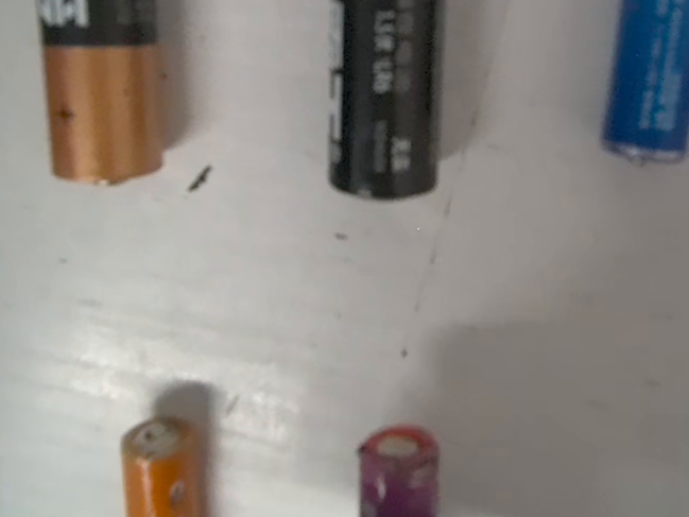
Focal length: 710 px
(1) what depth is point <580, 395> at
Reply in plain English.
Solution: Measured from the camera, point <580, 395> is 102 mm away.
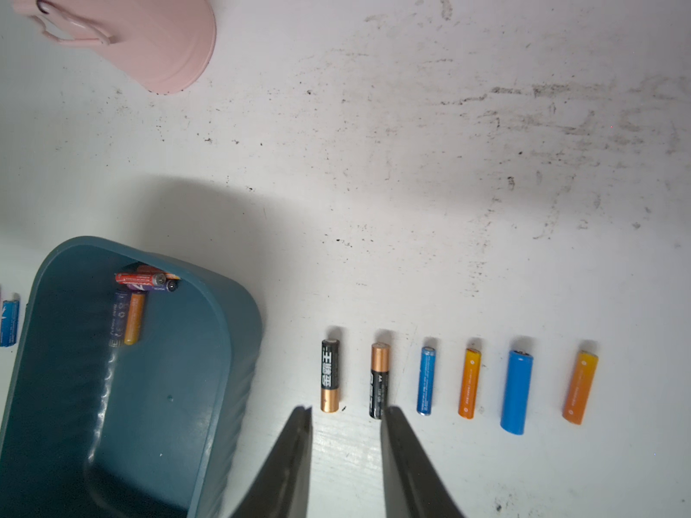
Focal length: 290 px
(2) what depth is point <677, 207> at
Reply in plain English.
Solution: Measured from the camera, point <677, 207> is 191 mm away.
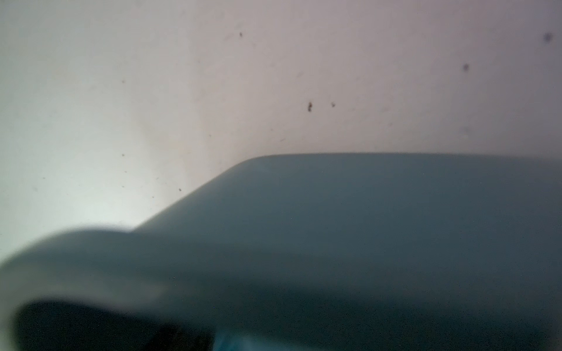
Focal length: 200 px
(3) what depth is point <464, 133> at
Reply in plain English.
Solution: Measured from the camera, point <464, 133> is 60 mm away.
